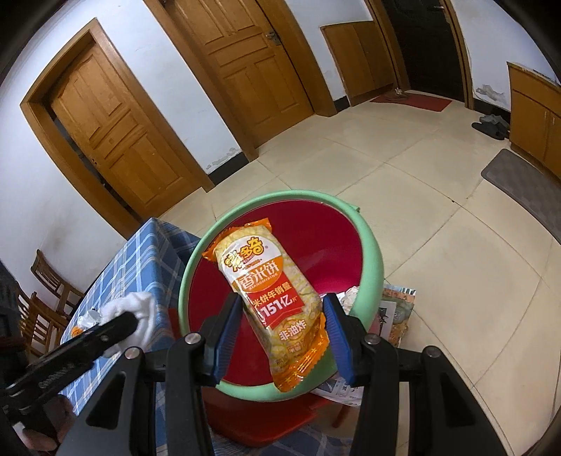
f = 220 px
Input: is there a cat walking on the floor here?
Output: No, there's no cat on the floor.
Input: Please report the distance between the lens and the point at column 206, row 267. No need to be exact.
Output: 30 cm
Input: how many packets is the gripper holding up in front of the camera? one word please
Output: One
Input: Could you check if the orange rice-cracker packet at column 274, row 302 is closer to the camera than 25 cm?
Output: yes
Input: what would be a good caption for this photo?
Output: A gripper holds a shiny snack packet over a round tub in a room with a tiled floor.
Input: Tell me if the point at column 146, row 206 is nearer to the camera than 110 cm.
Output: no
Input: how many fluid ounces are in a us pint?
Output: There are 16 US fluid ounces in a US pint.
